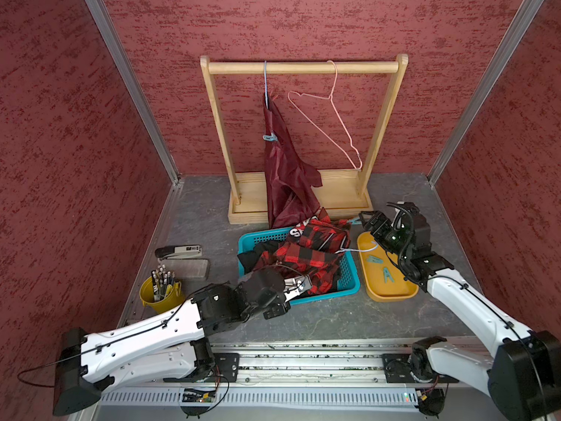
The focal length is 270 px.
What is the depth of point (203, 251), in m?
0.988
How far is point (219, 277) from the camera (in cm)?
94.4
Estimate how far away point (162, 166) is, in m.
1.176
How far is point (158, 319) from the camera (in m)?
0.471
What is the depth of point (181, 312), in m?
0.488
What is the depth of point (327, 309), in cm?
86.6
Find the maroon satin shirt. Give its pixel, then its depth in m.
(290, 199), 0.957 m
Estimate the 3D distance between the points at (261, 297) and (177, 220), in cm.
69.5
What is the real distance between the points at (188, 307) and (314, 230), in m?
0.470
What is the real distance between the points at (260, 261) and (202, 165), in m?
0.592
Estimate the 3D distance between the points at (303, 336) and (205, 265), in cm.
39.6
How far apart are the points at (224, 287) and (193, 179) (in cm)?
78.9
